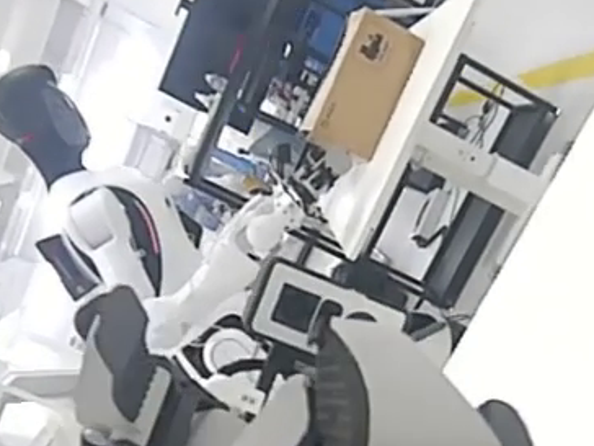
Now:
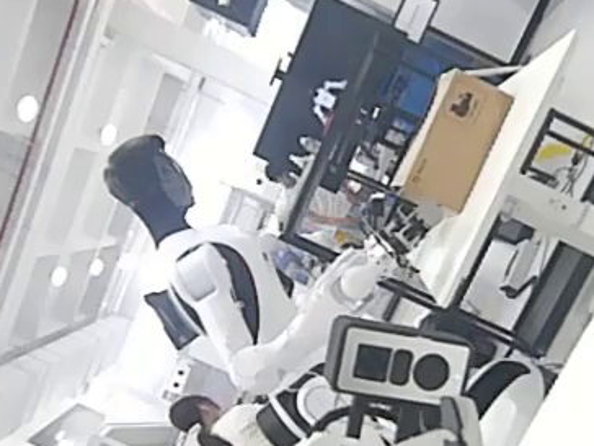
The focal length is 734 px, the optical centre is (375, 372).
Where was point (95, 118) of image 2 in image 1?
out of view
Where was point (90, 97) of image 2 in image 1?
out of view
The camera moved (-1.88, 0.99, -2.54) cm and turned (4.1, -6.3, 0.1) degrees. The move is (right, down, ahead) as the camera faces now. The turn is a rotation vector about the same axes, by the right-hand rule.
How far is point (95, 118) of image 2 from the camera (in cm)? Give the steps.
In image 1: out of view, so can't triangulate
Depth ≈ 539.9 cm
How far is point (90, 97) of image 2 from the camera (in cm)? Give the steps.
In image 1: out of view, so can't triangulate
Depth ≈ 509.8 cm
